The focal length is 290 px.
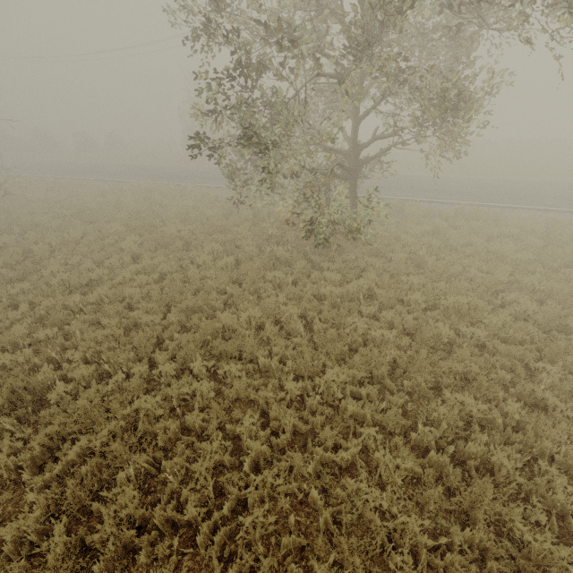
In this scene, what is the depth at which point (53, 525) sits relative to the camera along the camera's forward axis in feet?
12.4

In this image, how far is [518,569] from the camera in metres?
3.47

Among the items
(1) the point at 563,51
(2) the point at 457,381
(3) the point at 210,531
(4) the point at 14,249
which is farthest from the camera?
(1) the point at 563,51

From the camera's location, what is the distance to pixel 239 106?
7289mm

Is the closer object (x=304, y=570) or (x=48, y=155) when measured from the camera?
(x=304, y=570)

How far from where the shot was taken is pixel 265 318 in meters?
7.37

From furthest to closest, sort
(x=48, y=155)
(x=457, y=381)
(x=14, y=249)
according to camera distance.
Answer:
(x=48, y=155) → (x=14, y=249) → (x=457, y=381)

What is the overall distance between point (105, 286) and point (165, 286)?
1.60 m

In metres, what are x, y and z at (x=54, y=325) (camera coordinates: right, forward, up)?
(-5.93, 7.32, -0.99)

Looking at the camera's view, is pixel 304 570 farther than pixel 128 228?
No

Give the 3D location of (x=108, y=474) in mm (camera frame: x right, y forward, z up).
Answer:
(-2716, 4379, -2867)

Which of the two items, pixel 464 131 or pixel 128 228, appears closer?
pixel 464 131

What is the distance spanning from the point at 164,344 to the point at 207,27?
7825mm

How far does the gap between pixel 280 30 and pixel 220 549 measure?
956 cm

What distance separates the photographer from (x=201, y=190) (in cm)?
2011

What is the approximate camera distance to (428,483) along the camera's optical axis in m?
3.98

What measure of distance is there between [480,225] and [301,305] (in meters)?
9.47

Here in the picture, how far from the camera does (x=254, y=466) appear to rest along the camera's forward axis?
15.0 feet
